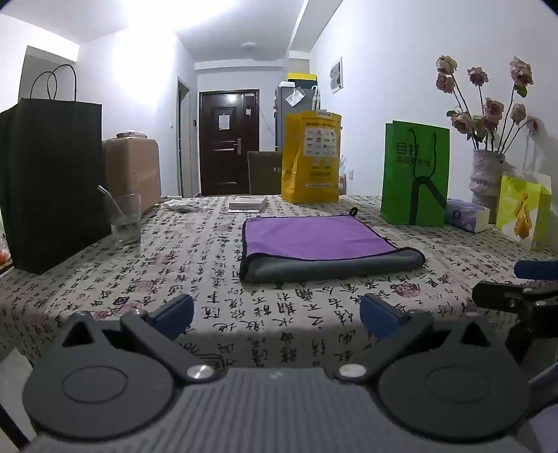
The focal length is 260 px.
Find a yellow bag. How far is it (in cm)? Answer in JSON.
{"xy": [313, 144], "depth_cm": 77.5}
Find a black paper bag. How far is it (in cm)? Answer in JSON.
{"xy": [65, 132], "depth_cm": 36.0}
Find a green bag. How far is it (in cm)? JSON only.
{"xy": [417, 150], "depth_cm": 56.9}
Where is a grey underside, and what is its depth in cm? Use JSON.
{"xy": [264, 269], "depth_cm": 35.5}
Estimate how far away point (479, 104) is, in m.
0.70
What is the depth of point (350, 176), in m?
2.25
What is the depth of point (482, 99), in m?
0.65
